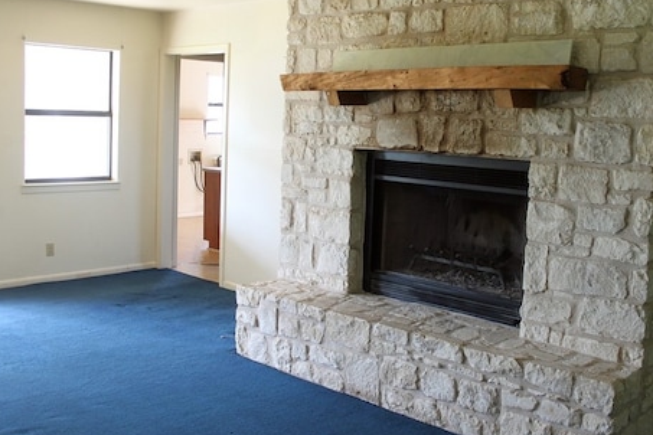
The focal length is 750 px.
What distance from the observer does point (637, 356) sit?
3.26 m

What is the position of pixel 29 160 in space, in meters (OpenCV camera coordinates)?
(-2.51, -0.48, 6.39)

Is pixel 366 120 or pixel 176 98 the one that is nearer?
pixel 366 120

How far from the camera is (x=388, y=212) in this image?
174 inches

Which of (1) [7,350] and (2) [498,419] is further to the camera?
(1) [7,350]

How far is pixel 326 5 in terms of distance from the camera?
14.5ft

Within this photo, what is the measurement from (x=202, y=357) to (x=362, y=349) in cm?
113

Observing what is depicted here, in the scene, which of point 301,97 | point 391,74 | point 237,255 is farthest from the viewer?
point 237,255

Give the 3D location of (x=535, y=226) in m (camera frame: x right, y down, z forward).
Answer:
(1.00, 0.05, 3.54)

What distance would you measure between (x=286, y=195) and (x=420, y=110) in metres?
1.13

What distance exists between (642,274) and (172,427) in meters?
2.26

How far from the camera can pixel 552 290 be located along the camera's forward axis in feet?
11.5

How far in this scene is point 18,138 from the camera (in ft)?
20.1

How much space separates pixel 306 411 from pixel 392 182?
54.5 inches

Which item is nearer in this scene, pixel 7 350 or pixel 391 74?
pixel 391 74

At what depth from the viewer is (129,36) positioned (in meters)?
6.60

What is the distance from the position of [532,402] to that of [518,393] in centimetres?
8

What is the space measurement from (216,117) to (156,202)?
3499mm

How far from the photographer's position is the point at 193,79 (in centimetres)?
997

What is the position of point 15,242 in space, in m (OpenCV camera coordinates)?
(-2.53, 0.20, 6.19)

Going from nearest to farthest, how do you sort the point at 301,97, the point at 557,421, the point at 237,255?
1. the point at 557,421
2. the point at 301,97
3. the point at 237,255

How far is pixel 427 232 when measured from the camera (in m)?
4.29

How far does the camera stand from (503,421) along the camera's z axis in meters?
3.41
